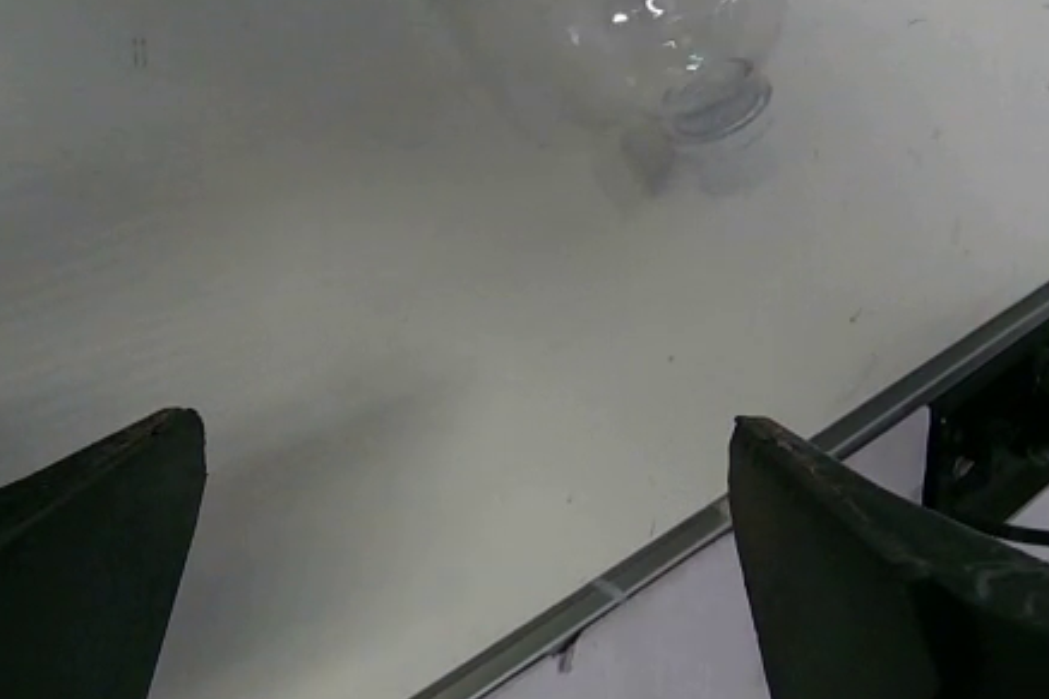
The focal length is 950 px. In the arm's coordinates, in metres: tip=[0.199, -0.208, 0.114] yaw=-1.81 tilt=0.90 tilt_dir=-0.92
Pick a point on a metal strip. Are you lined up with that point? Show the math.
Metal strip: pixel (558, 628)
Spot straight below the gripper: (215, 321)
Gap right in the picture: about 0.114 m
Gap up in the picture: about -0.124 m
Picture right, in the arm's axes = (cos(yaw), sin(yaw)) = (cos(-1.81), sin(-1.81)) = (-0.237, -0.972)
Picture up, in the arm's axes = (-sin(yaw), cos(yaw)) = (0.972, -0.237)
Move = gap right * picture right + gap up * picture up = 0.114 * (-0.237, -0.972) + (-0.124) * (0.972, -0.237) = (-0.148, -0.081) m
New position = tip + move = (0.199, -0.208) + (-0.148, -0.081) = (0.051, -0.289) m
Length of the move = sqrt((-0.148)^2 + (-0.081)^2) = 0.169 m
Lined up (within 0.02 m)? 0.169 >= 0.02, so no
